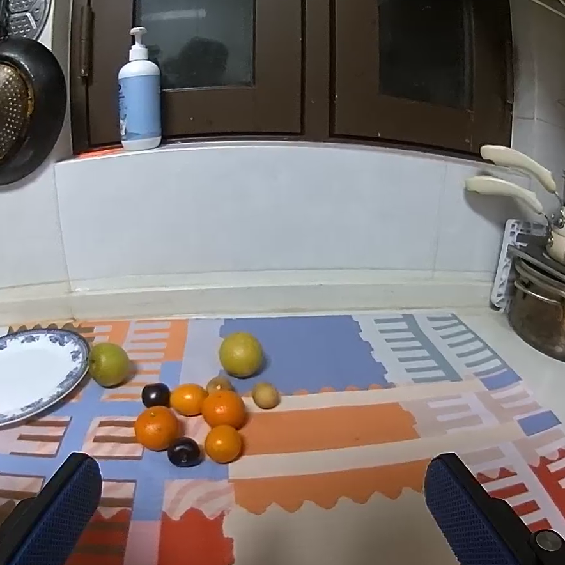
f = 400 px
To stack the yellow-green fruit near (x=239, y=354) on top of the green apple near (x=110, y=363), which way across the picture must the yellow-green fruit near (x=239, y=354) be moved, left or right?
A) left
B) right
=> A
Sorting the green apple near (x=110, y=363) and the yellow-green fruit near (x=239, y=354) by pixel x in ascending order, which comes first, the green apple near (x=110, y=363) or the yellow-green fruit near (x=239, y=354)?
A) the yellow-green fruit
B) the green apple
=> B
